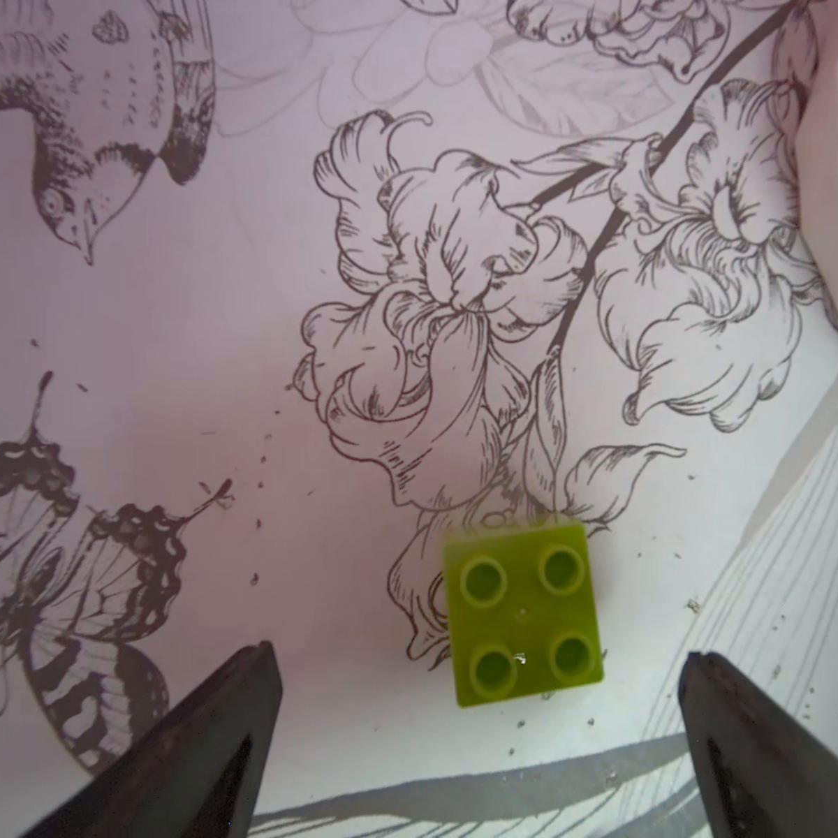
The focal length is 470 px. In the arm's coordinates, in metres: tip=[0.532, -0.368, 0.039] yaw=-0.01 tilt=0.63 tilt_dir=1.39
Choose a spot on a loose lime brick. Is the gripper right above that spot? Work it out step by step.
Loose lime brick: at (523, 612)
Where the gripper would land: (484, 677)
Offset right in the picture ≈ 0.008 m
Offset up in the picture ≈ 0.012 m
Picture right, in the arm's axes = (cos(yaw), sin(yaw)) = (cos(-0.01), sin(-0.01)) = (1.000, -0.010)
Picture up, in the arm's axes = (-sin(yaw), cos(yaw)) = (0.010, 1.000)
Move = offset right × picture right + offset up × picture up = 0.008 × (1.000, -0.010) + 0.012 × (0.010, 1.000) = (0.008, 0.012) m
Goal = tip + move = (0.532, -0.368) + (0.008, 0.012) = (0.540, -0.356) m
Distance to move = √(0.008² + 0.012²) = 0.014 m
Lined up (within 0.02 m)? 0.014 < 0.02, so yes
